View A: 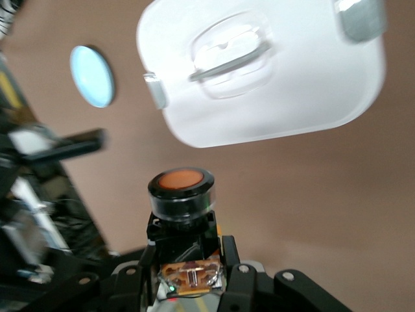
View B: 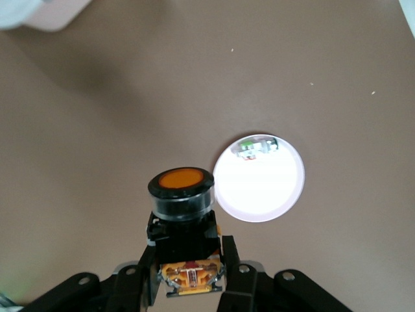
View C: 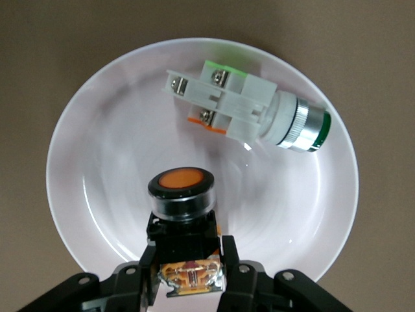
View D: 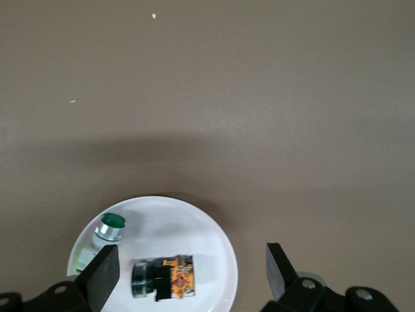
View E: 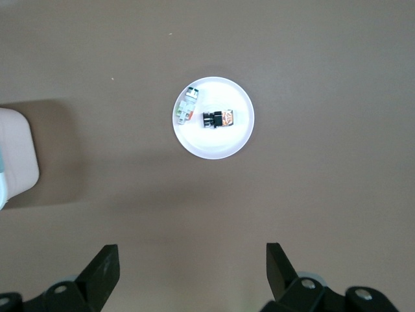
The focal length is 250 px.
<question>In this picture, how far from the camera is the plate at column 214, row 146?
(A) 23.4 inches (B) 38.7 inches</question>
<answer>(A) 23.4 inches</answer>
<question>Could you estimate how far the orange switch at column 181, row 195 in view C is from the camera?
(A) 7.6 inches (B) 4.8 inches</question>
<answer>(B) 4.8 inches</answer>
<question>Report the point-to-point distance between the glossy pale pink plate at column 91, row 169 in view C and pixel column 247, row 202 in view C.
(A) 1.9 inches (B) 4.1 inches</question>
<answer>(B) 4.1 inches</answer>
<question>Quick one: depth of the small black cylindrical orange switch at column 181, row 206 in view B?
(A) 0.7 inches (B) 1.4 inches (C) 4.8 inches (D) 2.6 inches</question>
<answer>(C) 4.8 inches</answer>
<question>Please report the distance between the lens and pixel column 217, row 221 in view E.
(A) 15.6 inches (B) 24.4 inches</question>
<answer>(B) 24.4 inches</answer>
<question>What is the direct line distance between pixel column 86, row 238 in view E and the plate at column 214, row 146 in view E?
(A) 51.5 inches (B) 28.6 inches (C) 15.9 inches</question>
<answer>(C) 15.9 inches</answer>
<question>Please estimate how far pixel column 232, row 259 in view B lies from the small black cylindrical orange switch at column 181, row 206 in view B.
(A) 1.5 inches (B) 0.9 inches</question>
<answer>(A) 1.5 inches</answer>
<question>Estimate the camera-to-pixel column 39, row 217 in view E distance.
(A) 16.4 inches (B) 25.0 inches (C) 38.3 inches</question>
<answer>(B) 25.0 inches</answer>
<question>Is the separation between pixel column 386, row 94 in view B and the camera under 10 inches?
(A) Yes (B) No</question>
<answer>(B) No</answer>
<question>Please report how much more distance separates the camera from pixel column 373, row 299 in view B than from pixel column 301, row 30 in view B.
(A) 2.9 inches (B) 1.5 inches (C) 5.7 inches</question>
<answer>(C) 5.7 inches</answer>
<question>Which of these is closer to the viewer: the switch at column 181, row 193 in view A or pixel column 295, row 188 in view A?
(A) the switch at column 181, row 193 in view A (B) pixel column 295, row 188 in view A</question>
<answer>(A) the switch at column 181, row 193 in view A</answer>
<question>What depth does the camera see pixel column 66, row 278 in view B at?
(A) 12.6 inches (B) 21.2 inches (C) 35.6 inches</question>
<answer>(B) 21.2 inches</answer>
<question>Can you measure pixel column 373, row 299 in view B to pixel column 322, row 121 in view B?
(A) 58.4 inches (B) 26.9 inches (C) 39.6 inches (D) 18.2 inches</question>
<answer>(D) 18.2 inches</answer>
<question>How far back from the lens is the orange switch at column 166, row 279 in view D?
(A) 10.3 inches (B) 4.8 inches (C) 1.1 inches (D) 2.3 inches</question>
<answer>(A) 10.3 inches</answer>
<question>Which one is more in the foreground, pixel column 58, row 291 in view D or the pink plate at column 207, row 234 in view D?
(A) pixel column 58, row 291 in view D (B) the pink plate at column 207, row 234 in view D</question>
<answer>(A) pixel column 58, row 291 in view D</answer>
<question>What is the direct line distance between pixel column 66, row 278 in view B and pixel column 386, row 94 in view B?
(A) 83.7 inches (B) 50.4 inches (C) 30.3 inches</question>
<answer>(C) 30.3 inches</answer>
